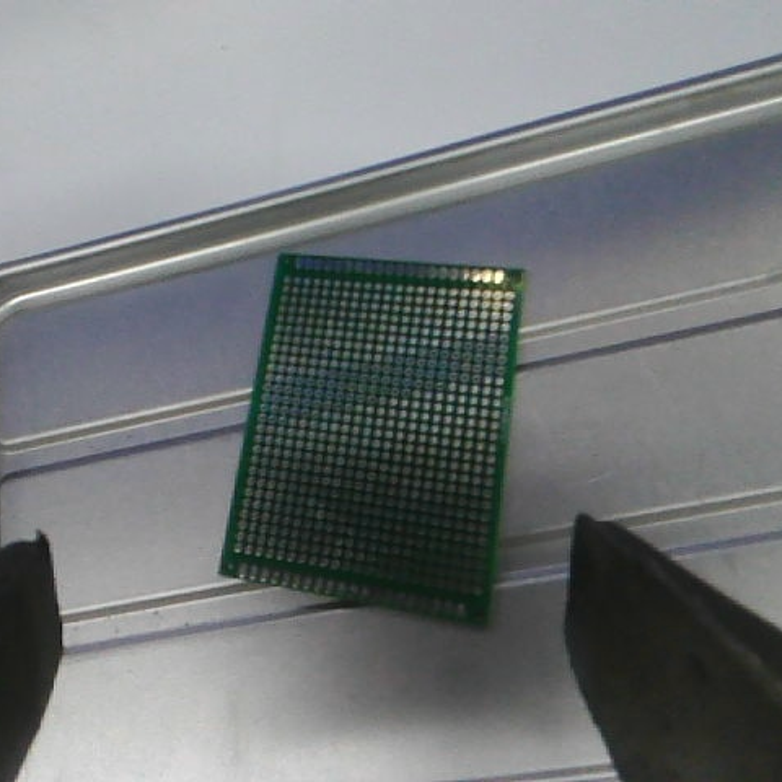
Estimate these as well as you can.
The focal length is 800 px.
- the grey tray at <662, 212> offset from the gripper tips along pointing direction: 9.0 cm
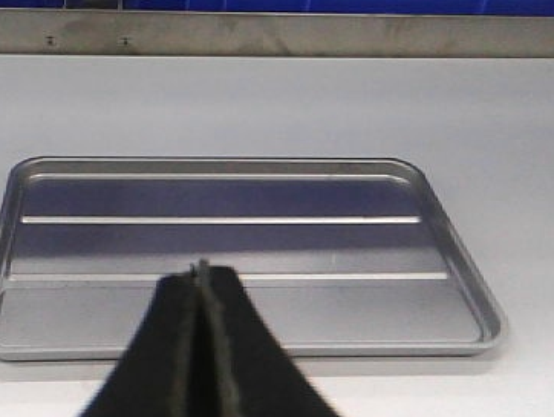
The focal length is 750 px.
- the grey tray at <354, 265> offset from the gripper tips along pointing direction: 23.1 cm
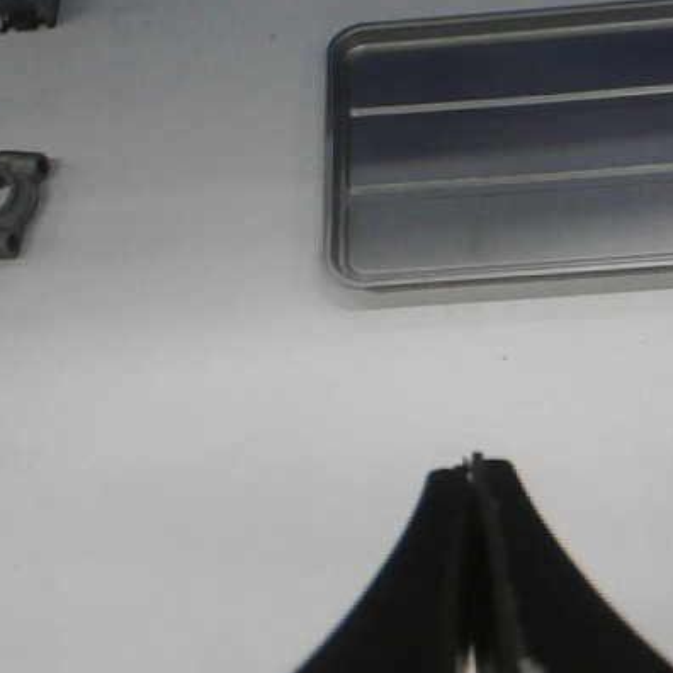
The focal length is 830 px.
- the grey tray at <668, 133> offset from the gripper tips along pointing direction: 27.8 cm
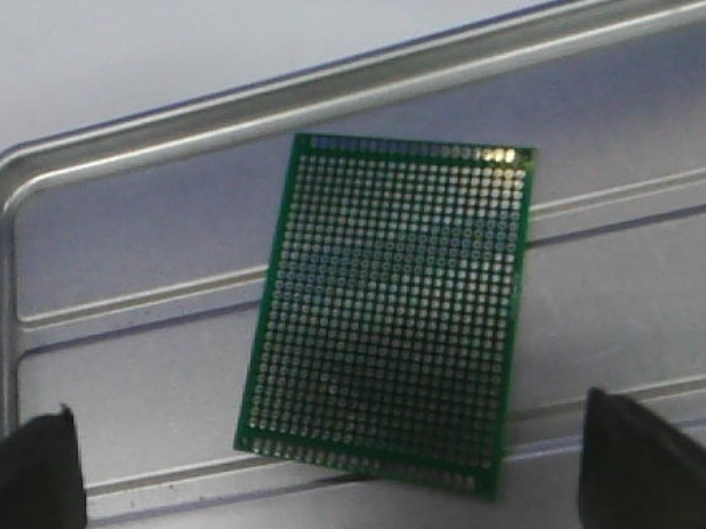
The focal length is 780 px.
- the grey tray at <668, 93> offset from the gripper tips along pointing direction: 9.0 cm
